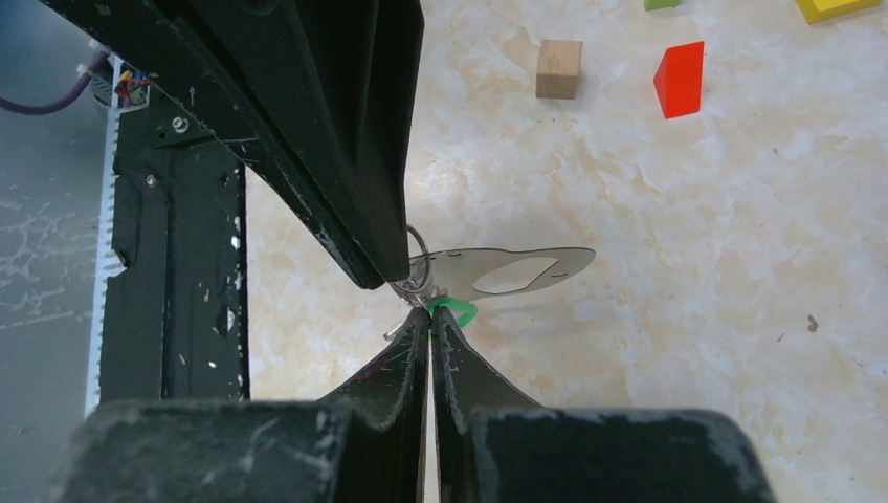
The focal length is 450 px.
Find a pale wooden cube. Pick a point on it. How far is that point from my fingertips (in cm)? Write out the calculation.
Where the fingertips would meet: pixel (432, 317), depth ≈ 14.9 cm
Pale wooden cube: pixel (559, 51), depth ≈ 32.6 cm
Ahead = object depth - fingertip depth = 32.6 - 14.9 = 17.7 cm
Right of the fingertips ≈ 8.7 cm
Down from the fingertips ≈ -16.7 cm
Straight-line distance = √(ahead² + right² + down²) = √(17.7² + 8.7² + (-16.7)²) = 25.8 cm
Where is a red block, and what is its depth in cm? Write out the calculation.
Position in the image: (680, 72)
Opposite edges: (678, 46), (678, 115)
Apparent size = 115 - 46 = 69 px
Real size ≈ 4.7 cm
Depth = focal length × real size / apparent size = 450 × 4.7 / 69 = 30.7 cm
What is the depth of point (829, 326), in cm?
28.0
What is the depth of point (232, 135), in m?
0.095
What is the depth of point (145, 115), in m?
0.404
